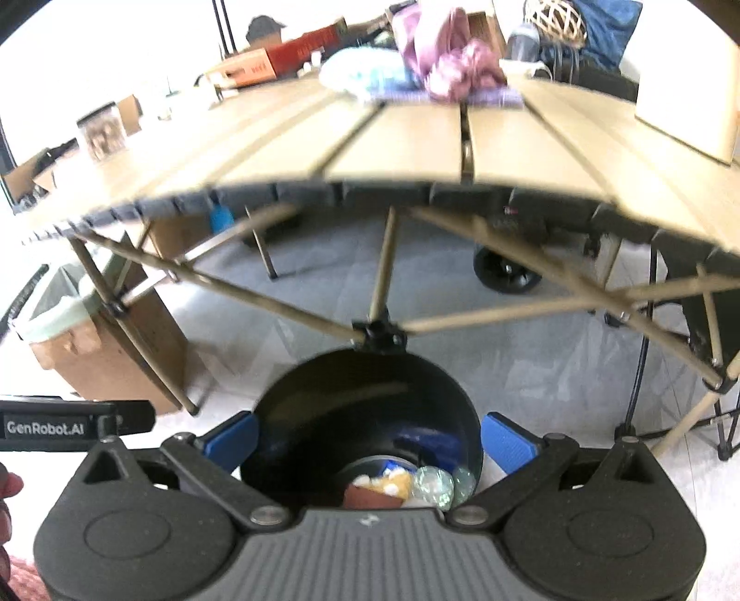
how far away is the surface at (x=424, y=232) from the camera in this shot
Measure in mm. No need to be exact. Format: JSON

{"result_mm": 974}

the depth at the surface at (x=562, y=271)? Measure in mm. No need to be exact. Format: JSON

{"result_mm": 201}

Estimate how far from the lens the surface at (x=566, y=132) is. Measure in mm. No need to be exact. Format: JSON

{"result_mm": 167}

The surface at (x=424, y=232) and the surface at (x=431, y=133): distance? Measure in mm. No need to be exact. Format: JSON

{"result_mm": 850}

